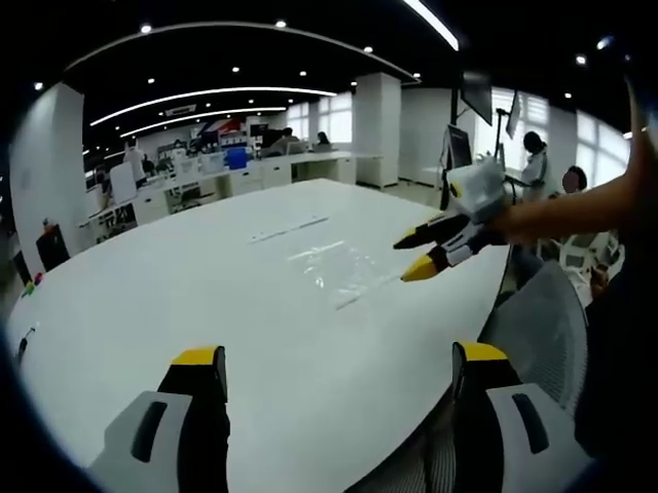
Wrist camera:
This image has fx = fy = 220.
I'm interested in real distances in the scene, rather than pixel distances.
**Question:** How far do you reckon point (406,306) is from point (374,282)?
**Answer:** 89 mm

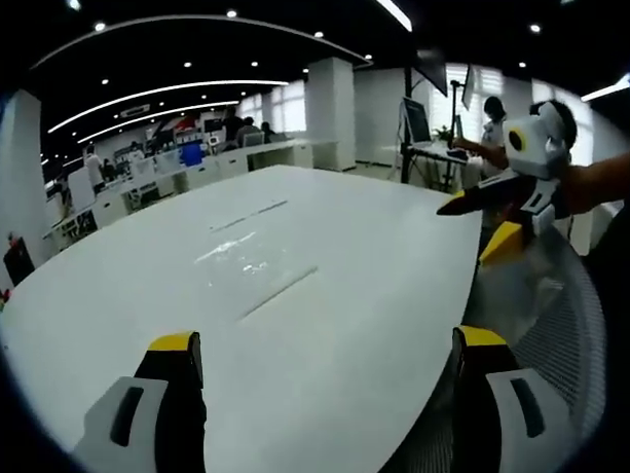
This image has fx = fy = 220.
**Question:** How far do you reckon point (297,305) is from point (372,144)?
**Answer:** 5283 mm

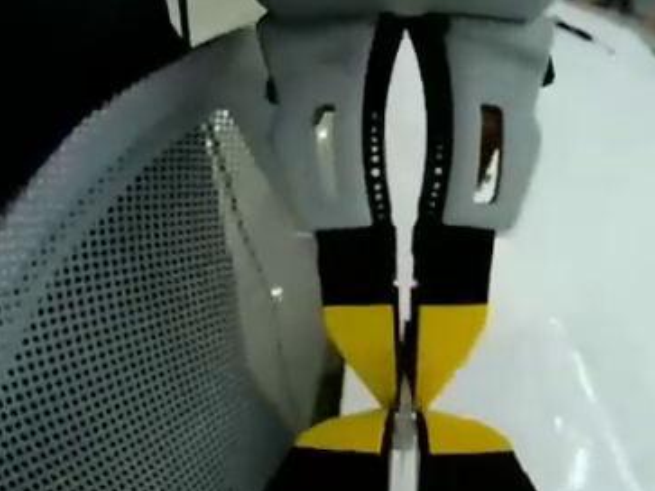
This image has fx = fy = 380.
**Question:** How far do you reckon point (271,65) is from point (316,325)?
**Answer:** 174 mm

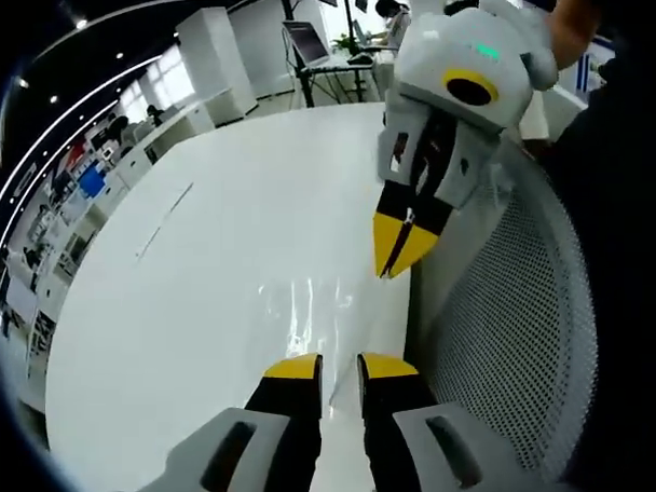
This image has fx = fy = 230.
**Question:** How far do you reckon point (180,110) is from point (249,342)?
**Answer:** 4573 mm

